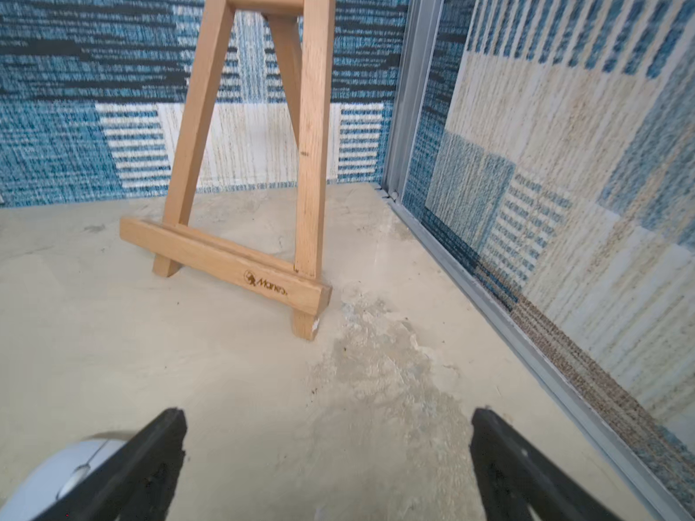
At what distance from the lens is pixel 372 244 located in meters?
0.36

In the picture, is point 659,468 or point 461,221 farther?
point 461,221

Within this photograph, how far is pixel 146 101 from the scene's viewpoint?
1.214 feet

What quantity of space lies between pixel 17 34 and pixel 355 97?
0.40m

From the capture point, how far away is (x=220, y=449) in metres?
0.18

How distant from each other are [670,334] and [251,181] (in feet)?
1.59

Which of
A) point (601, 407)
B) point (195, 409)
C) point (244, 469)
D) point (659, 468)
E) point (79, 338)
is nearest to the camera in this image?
point (244, 469)

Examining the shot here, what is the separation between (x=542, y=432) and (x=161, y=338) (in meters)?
0.29

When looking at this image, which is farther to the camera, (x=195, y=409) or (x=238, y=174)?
(x=238, y=174)

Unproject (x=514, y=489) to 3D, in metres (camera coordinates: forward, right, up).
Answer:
(0.080, 0.043, -0.055)

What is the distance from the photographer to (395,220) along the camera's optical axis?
40.8 centimetres

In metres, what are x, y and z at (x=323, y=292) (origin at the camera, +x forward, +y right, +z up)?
(0.207, -0.018, -0.021)

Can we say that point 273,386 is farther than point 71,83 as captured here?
No

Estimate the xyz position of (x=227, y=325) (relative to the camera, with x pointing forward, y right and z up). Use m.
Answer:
(0.247, -0.103, -0.051)

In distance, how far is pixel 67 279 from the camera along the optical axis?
0.871 ft

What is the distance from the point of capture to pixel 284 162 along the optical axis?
18.54 inches

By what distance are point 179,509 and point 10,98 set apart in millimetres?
463

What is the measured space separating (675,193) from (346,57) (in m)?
0.38

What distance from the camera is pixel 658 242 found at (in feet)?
0.74

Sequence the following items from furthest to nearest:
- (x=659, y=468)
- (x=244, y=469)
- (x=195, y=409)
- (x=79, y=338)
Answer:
(x=659, y=468) > (x=79, y=338) > (x=195, y=409) > (x=244, y=469)

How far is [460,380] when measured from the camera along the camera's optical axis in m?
0.23

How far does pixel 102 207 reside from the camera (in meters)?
0.36

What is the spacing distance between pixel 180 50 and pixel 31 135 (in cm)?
21.1
